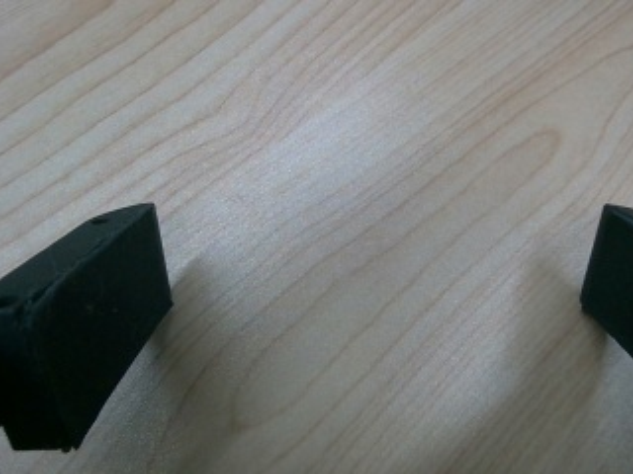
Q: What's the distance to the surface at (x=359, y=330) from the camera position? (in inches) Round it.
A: 4 in
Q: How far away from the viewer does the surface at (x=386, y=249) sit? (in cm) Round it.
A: 10 cm
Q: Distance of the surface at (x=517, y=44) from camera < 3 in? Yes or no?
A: no
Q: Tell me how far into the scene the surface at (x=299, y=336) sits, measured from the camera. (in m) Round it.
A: 0.09 m
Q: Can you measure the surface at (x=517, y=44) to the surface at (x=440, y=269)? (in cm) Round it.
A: 7 cm
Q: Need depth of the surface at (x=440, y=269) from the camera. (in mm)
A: 96 mm
